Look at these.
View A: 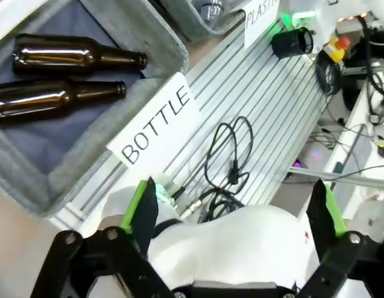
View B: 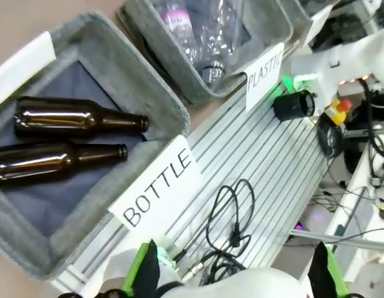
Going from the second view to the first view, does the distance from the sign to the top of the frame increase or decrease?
Decrease.

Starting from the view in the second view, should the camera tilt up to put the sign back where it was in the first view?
No.

